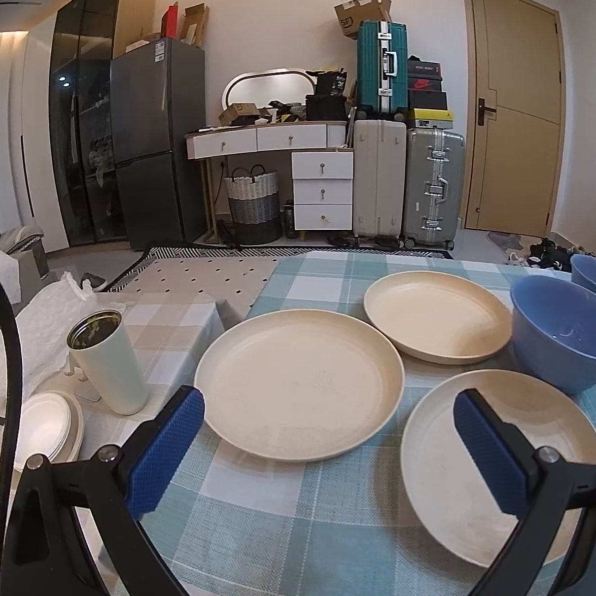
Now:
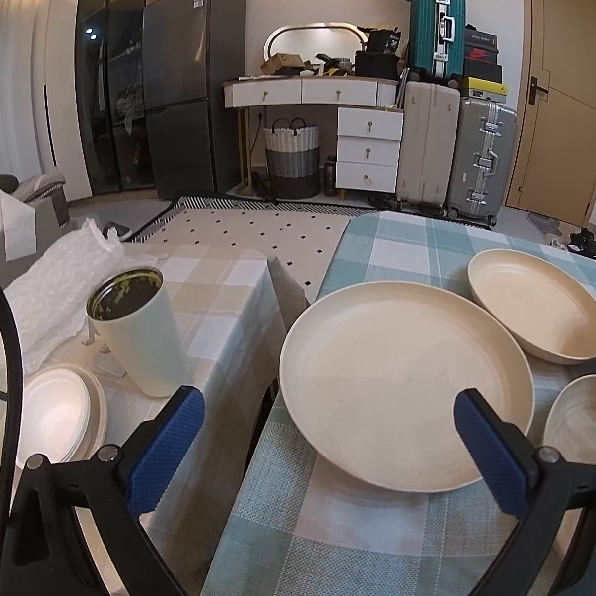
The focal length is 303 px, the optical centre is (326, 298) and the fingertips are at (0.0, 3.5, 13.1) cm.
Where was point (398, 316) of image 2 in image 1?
[299, 337]
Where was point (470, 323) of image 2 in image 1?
[360, 338]
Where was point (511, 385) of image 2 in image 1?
[389, 387]
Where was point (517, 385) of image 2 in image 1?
[393, 386]
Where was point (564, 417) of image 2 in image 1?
[441, 410]
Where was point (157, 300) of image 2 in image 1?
[117, 333]
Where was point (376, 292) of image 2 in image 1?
[278, 319]
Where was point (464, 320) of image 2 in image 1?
[354, 336]
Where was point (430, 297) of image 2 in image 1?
[325, 320]
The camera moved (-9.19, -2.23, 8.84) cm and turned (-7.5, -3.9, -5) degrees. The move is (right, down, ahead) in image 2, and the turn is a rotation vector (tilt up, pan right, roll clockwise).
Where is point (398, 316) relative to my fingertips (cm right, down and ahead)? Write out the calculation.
Match in image 1: (299, 337)
Lens distortion: small
With the camera's turn undone = (299, 337) rotated by (7.5, 3.9, 5) degrees = (318, 296)
Parallax in x = 318 - 398 = -80 px
Pixels from centre = 318 - 326 = -8 px
Depth = (focal length * move right - pixels from centre * move ahead) / parallax = (303 * (-9.19) - (-8) * 8.84) / (-80) = (-2784.57 - (-70.72)) / (-80) = -2713.85 / (-80) = 33.9 cm
Right of the camera = (x - centre x) * depth / focal length = (398 - 326) * 33.9 / 303 = 8.1 cm
Down from the camera = (y - centre y) * depth / focal length = (316 - 298) * 33.9 / 303 = 2.0 cm
From the fingertips = (right, down, depth) - fingertips = (8.1, 2.0, 33.9) - (0.0, 3.5, 13.1) = (8.1, -1.5, 20.8) cm
Between the fingers? no
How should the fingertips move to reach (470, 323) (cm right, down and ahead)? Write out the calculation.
Match in image 1: (360, 338)
Lens distortion: too large to triangulate
Depth ≈ 31.4 cm
Right of the camera ≈ 16.2 cm
Down from the camera ≈ 2.8 cm
From the fingertips = (right, down, depth) - fingertips = (16.2, 2.8, 31.4) - (0.0, 3.5, 13.1) = (16.2, -0.7, 18.3) cm
Between the fingers? no
